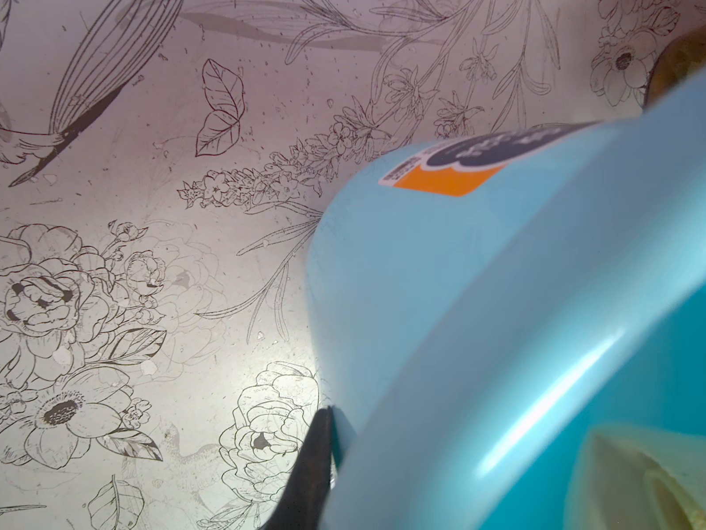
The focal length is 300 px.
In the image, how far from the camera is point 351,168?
255 mm

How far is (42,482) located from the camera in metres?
0.229

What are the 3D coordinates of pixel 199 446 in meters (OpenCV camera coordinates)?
(-0.132, 0.146, 0.257)

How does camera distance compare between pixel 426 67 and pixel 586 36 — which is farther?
pixel 586 36

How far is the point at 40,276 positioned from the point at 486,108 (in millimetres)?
385

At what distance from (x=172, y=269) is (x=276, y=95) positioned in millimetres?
151

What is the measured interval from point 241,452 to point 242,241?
17.8 cm

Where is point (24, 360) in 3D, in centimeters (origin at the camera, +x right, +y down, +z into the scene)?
(-23.8, 6.5, 21.4)

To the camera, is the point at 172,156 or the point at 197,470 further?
the point at 197,470

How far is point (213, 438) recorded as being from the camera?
0.852ft

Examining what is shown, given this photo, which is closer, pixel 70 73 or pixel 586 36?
pixel 70 73

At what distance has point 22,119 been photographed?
19.3cm

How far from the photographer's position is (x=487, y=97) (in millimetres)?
280

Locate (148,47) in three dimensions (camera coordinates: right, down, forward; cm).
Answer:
(-14.4, -14.3, 20.4)

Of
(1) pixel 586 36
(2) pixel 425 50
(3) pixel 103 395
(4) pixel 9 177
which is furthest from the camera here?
(1) pixel 586 36

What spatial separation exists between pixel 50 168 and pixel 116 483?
0.234m

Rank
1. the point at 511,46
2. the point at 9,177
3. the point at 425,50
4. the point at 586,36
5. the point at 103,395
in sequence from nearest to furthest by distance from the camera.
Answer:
the point at 9,177, the point at 103,395, the point at 425,50, the point at 511,46, the point at 586,36

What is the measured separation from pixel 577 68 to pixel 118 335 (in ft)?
1.578

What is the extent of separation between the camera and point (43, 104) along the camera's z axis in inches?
7.64

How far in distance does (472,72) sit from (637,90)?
214 millimetres

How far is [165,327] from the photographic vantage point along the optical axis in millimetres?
235

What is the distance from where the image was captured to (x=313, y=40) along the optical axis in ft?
0.761

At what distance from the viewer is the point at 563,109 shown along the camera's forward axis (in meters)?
0.306
